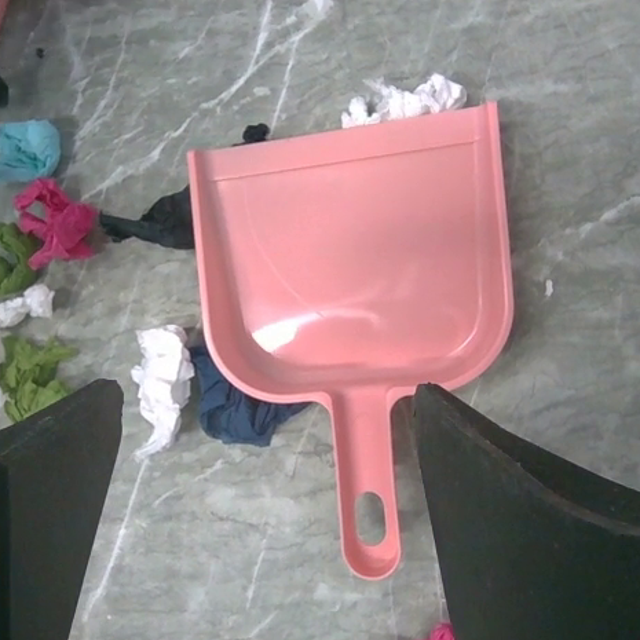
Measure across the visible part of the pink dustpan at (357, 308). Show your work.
Physical span ≈ 20.4 cm
Edge pixels: (342, 130), (382, 577)
Span in pixels = sqrt((382 - 342)^2 + (577 - 130)^2) = 449 px
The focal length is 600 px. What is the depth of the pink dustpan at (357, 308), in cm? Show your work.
Depth = focal length * physical span / span in pixels = 600 * 20.4 / 449 = 27.3 cm
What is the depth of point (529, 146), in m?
0.285
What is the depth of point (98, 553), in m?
0.322
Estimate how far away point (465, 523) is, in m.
0.105
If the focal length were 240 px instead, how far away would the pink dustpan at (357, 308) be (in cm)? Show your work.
Depth = focal length * physical span / span in pixels = 240 * 20.4 / 449 = 10.9 cm
